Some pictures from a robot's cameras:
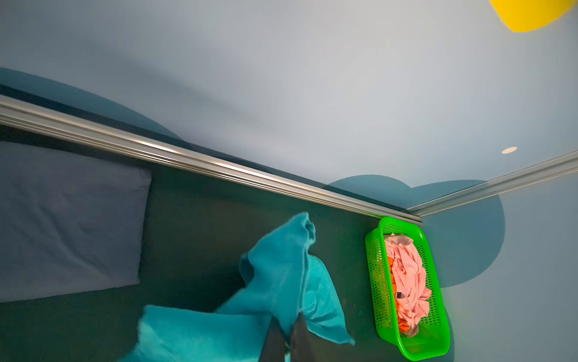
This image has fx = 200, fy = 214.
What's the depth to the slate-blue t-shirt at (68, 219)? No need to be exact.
316 millimetres
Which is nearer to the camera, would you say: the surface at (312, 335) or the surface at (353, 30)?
The surface at (353, 30)
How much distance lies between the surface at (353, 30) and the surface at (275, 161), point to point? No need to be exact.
306 millimetres
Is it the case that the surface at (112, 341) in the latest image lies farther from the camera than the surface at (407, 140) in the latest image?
No
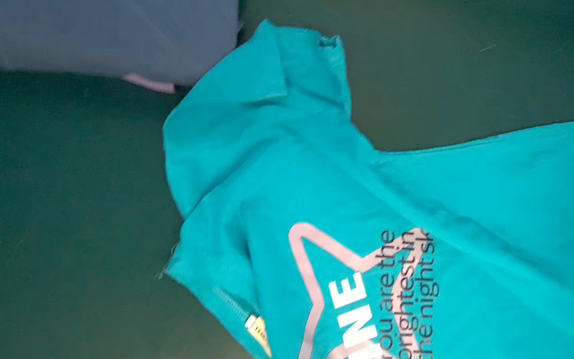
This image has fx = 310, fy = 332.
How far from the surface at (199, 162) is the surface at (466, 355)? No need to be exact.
310 millimetres
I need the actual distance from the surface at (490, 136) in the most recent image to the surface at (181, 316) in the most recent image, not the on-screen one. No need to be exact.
349 millimetres
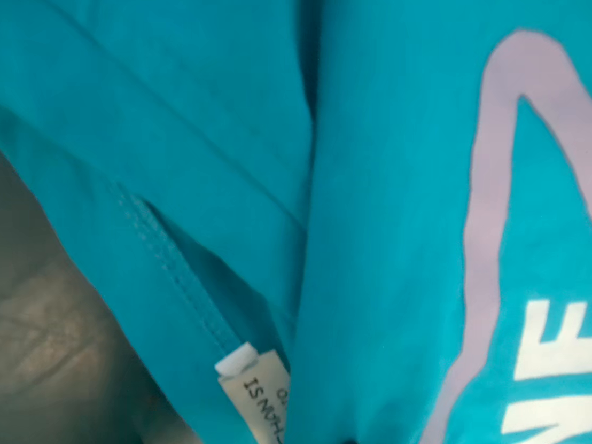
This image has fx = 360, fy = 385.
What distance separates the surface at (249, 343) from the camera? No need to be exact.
84 millimetres
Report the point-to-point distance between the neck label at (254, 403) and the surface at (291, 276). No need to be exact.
33 millimetres
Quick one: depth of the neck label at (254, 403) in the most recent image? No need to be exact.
88 millimetres
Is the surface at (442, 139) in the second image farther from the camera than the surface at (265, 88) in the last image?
Yes
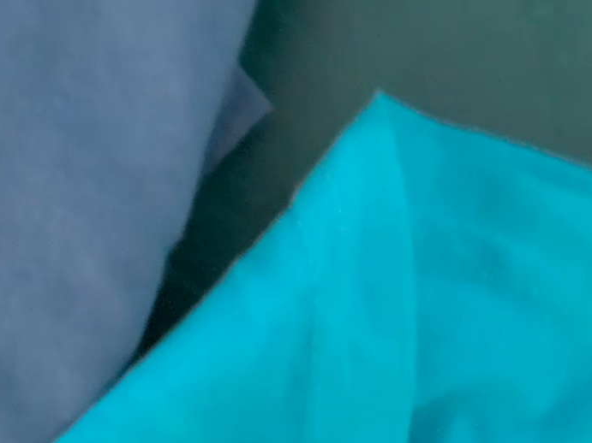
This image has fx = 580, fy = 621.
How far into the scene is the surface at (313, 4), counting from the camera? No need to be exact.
105 millimetres
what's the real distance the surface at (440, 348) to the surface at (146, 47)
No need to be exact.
64 millimetres
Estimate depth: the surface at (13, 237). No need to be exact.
74 millimetres
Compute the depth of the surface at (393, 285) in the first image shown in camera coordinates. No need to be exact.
635 millimetres
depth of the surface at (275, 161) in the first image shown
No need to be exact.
513 millimetres
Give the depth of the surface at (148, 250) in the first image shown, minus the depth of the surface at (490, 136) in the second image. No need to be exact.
84 millimetres
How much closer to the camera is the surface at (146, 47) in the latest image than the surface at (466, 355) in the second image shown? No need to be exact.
202 millimetres
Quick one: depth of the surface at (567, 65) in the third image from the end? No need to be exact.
322 millimetres
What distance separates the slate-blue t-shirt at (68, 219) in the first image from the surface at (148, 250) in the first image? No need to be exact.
125 millimetres
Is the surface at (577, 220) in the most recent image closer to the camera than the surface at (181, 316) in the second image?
Yes
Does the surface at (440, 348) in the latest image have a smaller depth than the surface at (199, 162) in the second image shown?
Yes
